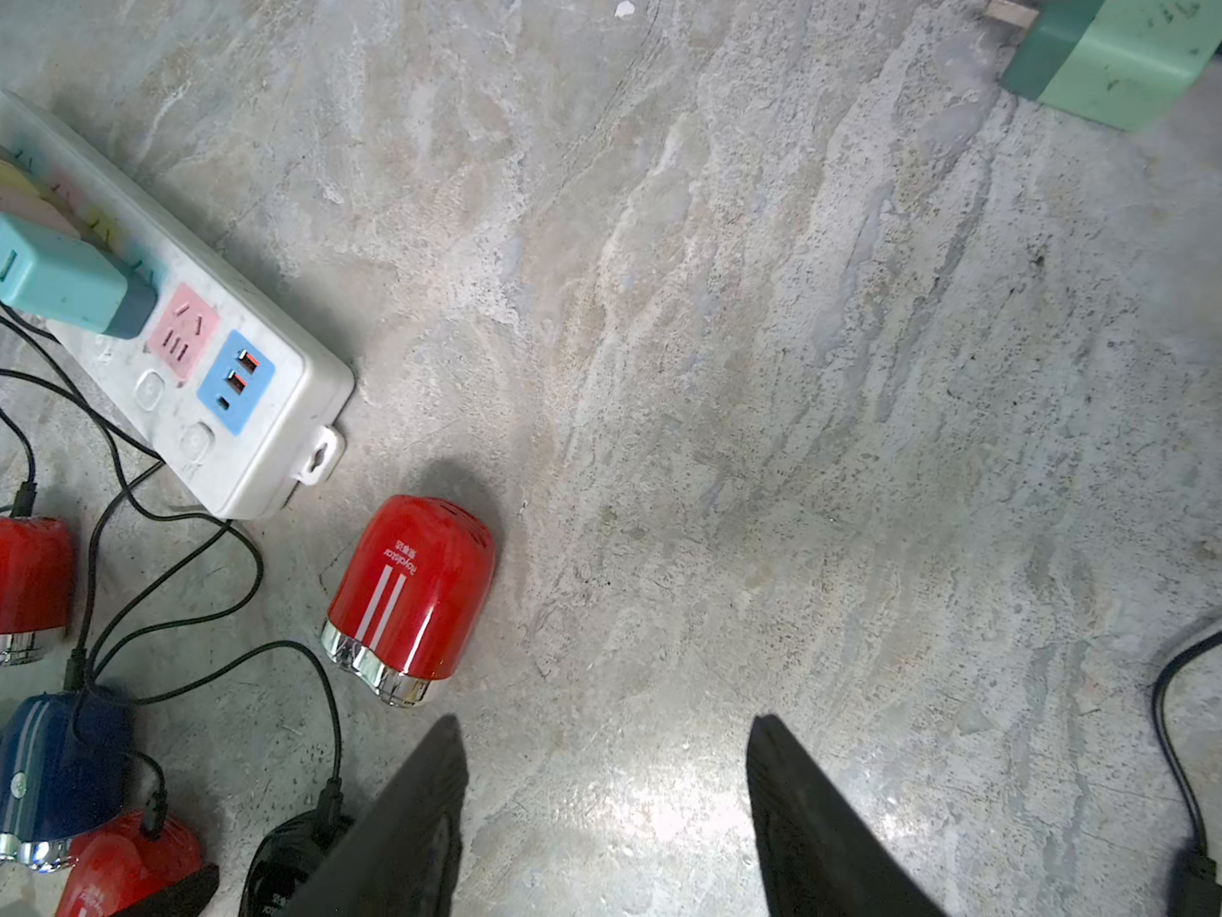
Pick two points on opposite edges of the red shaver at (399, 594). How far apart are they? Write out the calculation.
True size ≈ 5.3 cm
Edges: (347, 570), (472, 627)
Size in the image = √((472 - 347)² + (627 - 570)²) = 137 px
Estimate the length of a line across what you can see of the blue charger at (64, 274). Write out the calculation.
True size ≈ 3.6 cm
Edges: (49, 317), (78, 239)
Size in the image = √((78 - 49)² + (317 - 239)²) = 83 px
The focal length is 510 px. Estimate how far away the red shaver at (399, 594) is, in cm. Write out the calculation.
Distance = focal length × true size / size in the image = 510 × 5.3 / 137 = 19.7 cm
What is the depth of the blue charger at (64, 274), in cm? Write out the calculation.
Distance = focal length × true size / size in the image = 510 × 3.6 / 83 = 22.1 cm
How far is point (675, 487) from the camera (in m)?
0.20
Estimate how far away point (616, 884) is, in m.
0.19
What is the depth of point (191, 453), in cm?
22.6
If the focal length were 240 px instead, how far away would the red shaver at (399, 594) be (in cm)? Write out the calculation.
Distance = focal length × true size / size in the image = 240 × 5.3 / 137 = 9.3 cm
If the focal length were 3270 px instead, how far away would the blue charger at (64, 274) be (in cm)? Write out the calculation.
Distance = focal length × true size / size in the image = 3270 × 3.6 / 83 = 141.8 cm
